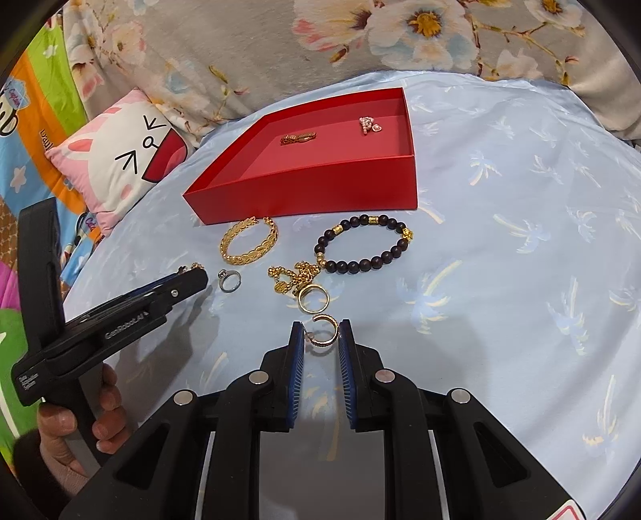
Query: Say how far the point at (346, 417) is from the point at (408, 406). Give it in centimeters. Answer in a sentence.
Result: The real-world distance between the point at (346, 417) and the point at (408, 406) is approximately 6.2 centimeters.
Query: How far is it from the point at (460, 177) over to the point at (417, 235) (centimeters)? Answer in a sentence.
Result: Going straight from the point at (460, 177) to the point at (417, 235) covers 9.2 centimeters.
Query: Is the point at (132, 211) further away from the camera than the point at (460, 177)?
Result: Yes.
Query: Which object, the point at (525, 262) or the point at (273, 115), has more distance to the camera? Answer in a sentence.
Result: Of the point at (525, 262) and the point at (273, 115), the one with the larger depth is the point at (273, 115).
